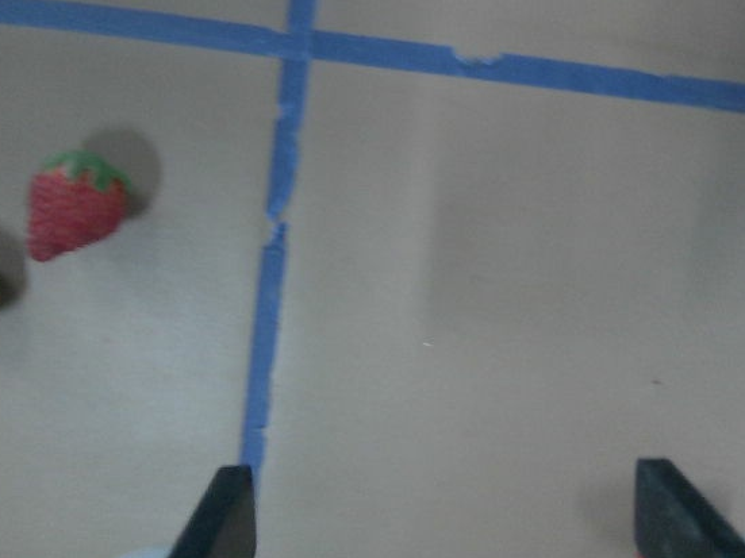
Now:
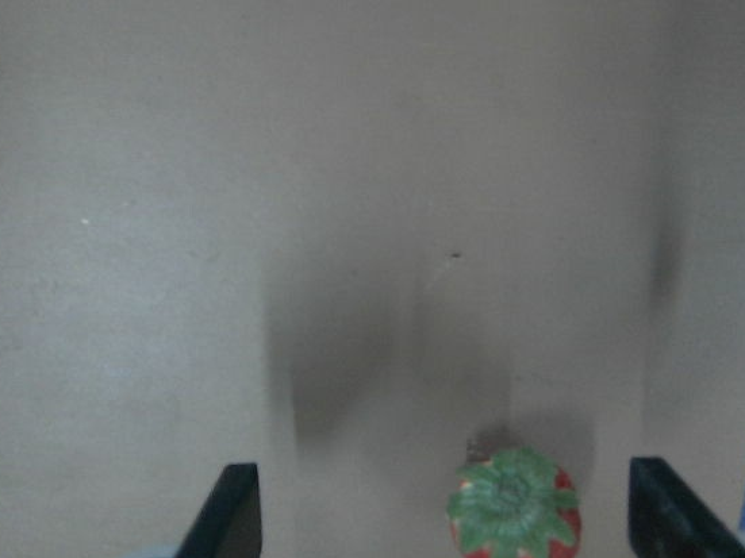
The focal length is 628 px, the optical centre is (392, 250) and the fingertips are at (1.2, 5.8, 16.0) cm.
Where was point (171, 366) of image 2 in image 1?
[518, 456]
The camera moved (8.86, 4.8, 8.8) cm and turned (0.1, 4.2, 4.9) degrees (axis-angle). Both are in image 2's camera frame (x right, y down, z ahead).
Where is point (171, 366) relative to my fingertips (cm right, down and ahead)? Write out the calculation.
Match in image 1: (518, 456)
Lens distortion: small
With the camera's turn undone = (518, 456) rotated by (-0.1, -4.2, -4.9) degrees = (488, 445)
Parallax in x = 488 - 171 = 317 px
Pixels from centre = 488 - 392 = 96 px
Depth = (focal length · move right - pixels from centre · move ahead) / parallax = (628 · 8.86 - 96 · 8.8) / 317 = (5564.08 - 844.8) / 317 = 4719.28 / 317 = 14.9 cm
Right of the camera = (x - centre x) · depth / focal length = (171 - 392) · 14.9 / 628 = -5.2 cm
Down from the camera = (y - centre y) · depth / focal length = (366 - 250) · 14.9 / 628 = 2.8 cm
Offset = (right, down, depth) - fingertips = (-5.2, 2.8, 14.9) - (1.2, 5.8, 16.0) = (-6.4, -3.0, -1.1) cm
Is that point where the fingertips would close? no
